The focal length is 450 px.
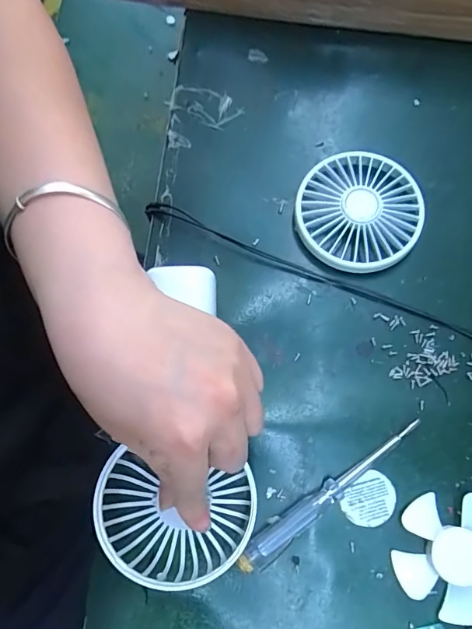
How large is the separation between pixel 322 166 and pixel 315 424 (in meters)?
0.179

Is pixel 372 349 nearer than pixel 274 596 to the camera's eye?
No

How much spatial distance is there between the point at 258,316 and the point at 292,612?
186 millimetres

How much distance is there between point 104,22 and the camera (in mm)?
1300

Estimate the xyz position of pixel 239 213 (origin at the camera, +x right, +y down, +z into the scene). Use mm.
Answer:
(3, -69, 331)

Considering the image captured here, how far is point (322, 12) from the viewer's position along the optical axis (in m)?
0.368

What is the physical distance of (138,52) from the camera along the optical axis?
1.278 metres

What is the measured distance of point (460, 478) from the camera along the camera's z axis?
0.260 metres

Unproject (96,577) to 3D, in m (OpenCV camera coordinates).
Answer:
(-0.084, 0.159, 0.254)

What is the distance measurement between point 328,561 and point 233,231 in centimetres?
22.5

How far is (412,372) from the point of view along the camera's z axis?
288 mm

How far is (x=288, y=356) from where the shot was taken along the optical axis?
29.6cm

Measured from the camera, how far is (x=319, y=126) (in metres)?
0.352

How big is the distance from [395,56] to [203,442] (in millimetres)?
344

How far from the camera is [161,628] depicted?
24.3 cm

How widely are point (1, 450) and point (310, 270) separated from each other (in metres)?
0.220

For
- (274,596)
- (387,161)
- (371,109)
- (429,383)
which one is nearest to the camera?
(274,596)

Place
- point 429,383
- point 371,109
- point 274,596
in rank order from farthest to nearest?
point 371,109
point 429,383
point 274,596

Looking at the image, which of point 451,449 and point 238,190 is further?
point 238,190

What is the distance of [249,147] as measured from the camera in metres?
0.353

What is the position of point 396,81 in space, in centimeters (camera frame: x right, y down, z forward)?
(12.7, -17.8, 37.4)

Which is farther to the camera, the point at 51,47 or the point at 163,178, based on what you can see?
the point at 163,178

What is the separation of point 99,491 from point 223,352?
113 mm
